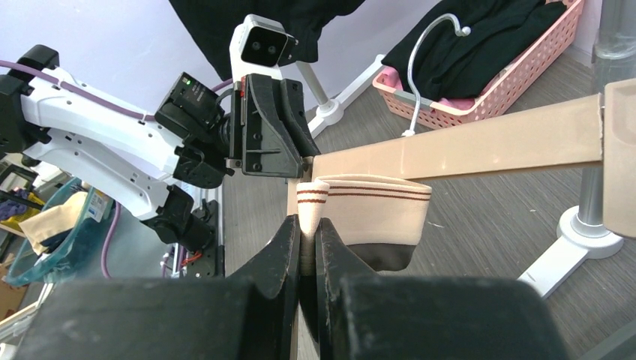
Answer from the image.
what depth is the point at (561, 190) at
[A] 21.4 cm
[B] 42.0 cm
B
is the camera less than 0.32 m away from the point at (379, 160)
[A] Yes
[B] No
A
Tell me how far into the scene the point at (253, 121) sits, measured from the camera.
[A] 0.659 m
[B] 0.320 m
B
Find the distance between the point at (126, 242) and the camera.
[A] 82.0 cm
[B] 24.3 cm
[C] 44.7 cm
A
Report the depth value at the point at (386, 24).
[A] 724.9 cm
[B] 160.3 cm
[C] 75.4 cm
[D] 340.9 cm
C
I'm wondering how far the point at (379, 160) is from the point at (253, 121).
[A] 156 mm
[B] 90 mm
A
